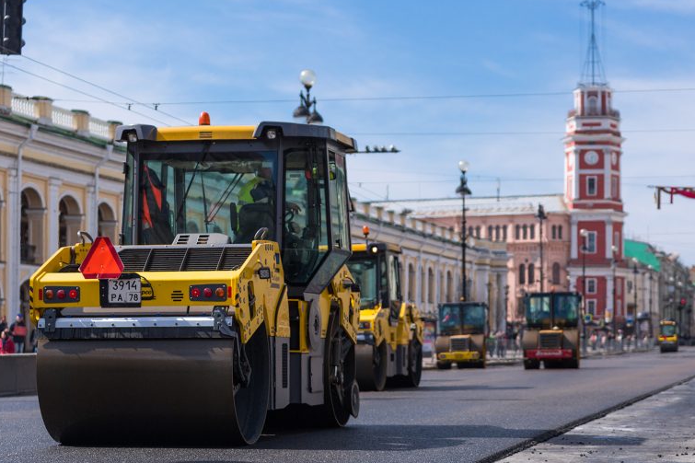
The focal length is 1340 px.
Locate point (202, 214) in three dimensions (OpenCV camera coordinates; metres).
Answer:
(-1.43, -0.16, 13.29)

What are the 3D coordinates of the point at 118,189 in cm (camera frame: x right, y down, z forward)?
(-988, -182, 5803)

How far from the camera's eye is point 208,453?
37.0 feet

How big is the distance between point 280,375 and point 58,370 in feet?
6.86

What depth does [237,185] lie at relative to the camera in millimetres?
13340

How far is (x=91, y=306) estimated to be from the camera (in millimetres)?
11554

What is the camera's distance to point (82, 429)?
11.6 metres

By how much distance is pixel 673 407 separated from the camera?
20420 mm

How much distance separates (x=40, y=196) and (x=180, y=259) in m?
42.0

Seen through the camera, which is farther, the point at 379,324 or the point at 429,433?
the point at 379,324

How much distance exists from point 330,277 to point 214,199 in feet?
4.71

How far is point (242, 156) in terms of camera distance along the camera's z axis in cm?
1337

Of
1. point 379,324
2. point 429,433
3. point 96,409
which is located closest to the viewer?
point 96,409

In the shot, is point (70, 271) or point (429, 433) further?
point (429, 433)

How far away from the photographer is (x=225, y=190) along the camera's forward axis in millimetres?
13326

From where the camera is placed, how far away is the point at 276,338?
40.3 ft

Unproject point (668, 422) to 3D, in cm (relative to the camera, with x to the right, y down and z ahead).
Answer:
(410, 243, 1700)

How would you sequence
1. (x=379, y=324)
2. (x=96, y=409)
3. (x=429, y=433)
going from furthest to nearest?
(x=379, y=324) > (x=429, y=433) > (x=96, y=409)

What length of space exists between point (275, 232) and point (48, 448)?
10.1ft

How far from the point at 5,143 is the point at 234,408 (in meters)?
40.6

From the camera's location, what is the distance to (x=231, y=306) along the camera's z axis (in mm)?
11282

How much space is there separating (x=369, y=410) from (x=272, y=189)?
18.5ft

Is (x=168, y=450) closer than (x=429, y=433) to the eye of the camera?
Yes
